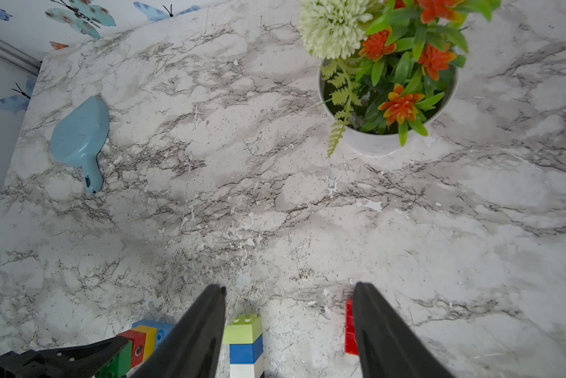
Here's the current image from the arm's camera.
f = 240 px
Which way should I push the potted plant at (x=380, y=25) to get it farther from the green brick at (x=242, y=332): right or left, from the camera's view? right
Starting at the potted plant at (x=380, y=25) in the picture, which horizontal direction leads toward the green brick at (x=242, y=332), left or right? left
